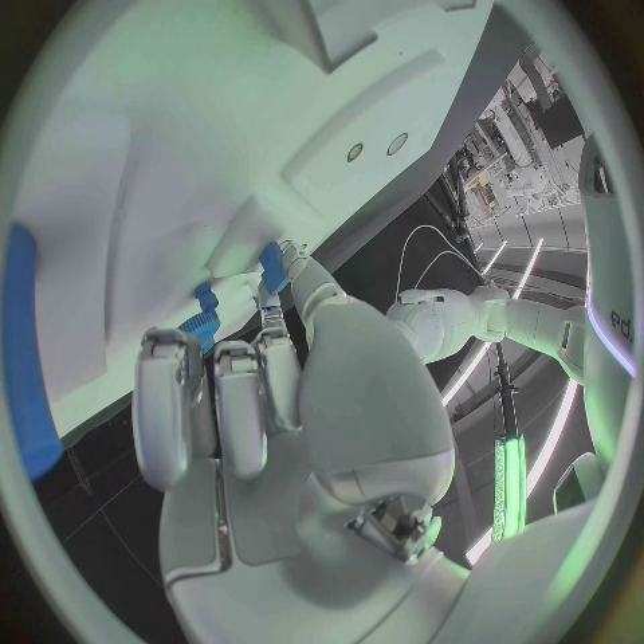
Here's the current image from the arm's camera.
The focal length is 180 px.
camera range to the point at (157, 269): 6.8 cm
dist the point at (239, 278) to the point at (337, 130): 12.4 cm
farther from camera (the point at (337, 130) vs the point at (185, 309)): the point at (185, 309)
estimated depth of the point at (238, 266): 12.0 cm
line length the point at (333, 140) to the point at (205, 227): 7.4 cm
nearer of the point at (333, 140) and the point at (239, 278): the point at (333, 140)
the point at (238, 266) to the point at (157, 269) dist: 5.8 cm
